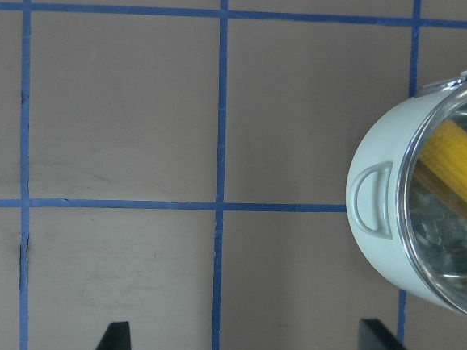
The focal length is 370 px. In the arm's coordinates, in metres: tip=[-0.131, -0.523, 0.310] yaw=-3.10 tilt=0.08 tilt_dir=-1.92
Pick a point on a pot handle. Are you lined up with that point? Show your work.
Pot handle: pixel (383, 168)
Going straight down, the gripper lands at: (214, 233)
Offset right in the picture ≈ 0.158 m
Offset up in the picture ≈ 0.076 m
Picture right, in the arm's axes = (cos(yaw), sin(yaw)) = (cos(-3.10), sin(-3.10)) = (-0.999, -0.042)
Picture up, in the arm's axes = (-sin(yaw), cos(yaw)) = (0.042, -0.999)
Move = offset right × picture right + offset up × picture up = 0.158 × (-0.999, -0.042) + 0.076 × (0.042, -0.999) = (-0.155, -0.083) m
New position = tip + move = (-0.131, -0.523) + (-0.155, -0.083) = (-0.286, -0.606) m
Length of the move = √((-0.155)² + (-0.083)²) = 0.176 m
Lined up (within 0.02 m)? 0.176 ≥ 0.02, so no
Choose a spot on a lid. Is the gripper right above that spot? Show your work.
Lid: pixel (433, 175)
Going straight down, the gripper lands at: (214, 233)
Offset right in the picture ≈ 0.241 m
Offset up in the picture ≈ 0.071 m
Picture right, in the arm's axes = (cos(yaw), sin(yaw)) = (cos(-3.10), sin(-3.10)) = (-0.999, -0.042)
Picture up, in the arm's axes = (-sin(yaw), cos(yaw)) = (0.042, -0.999)
Move = offset right × picture right + offset up × picture up = 0.241 × (-0.999, -0.042) + 0.071 × (0.042, -0.999) = (-0.238, -0.081) m
New position = tip + move = (-0.131, -0.523) + (-0.238, -0.081) = (-0.369, -0.604) m
Length of the move = √((-0.238)² + (-0.081)²) = 0.251 m
Lined up (within 0.02 m)? 0.251 ≥ 0.02, so no
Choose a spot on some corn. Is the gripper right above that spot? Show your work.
Corn: pixel (444, 155)
Going straight down, the gripper lands at: (214, 233)
Offset right in the picture ≈ 0.234 m
Offset up in the picture ≈ 0.091 m
Picture right, in the arm's axes = (cos(yaw), sin(yaw)) = (cos(-3.10), sin(-3.10)) = (-0.999, -0.042)
Picture up, in the arm's axes = (-sin(yaw), cos(yaw)) = (0.042, -0.999)
Move = offset right × picture right + offset up × picture up = 0.234 × (-0.999, -0.042) + 0.091 × (0.042, -0.999) = (-0.230, -0.101) m
New position = tip + move = (-0.131, -0.523) + (-0.230, -0.101) = (-0.361, -0.624) m
Length of the move = √((-0.230)² + (-0.101)²) = 0.251 m
Lined up (within 0.02 m)? 0.251 ≥ 0.02, so no
